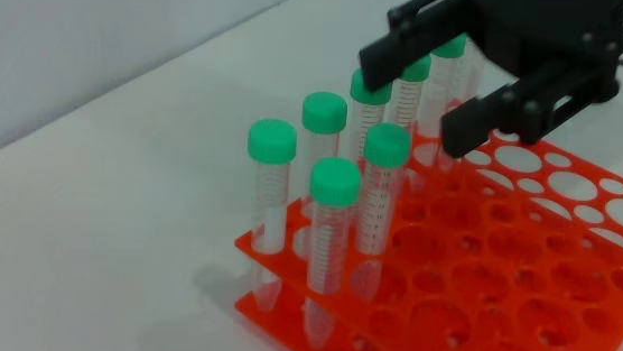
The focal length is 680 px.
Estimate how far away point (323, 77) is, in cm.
55.3
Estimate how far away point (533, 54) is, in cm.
27.0
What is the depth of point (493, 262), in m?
0.345
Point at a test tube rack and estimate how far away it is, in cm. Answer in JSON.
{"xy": [527, 258], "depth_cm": 36.3}
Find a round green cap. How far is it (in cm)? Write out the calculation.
Pixel: (272, 137)
Edges: (249, 141), (296, 141)
Apparent size = 296 - 249 = 47 px
True size ≈ 1.9 cm
Distance = focal length * true size / apparent size = 680 * 1.9 / 47 = 27.5 cm
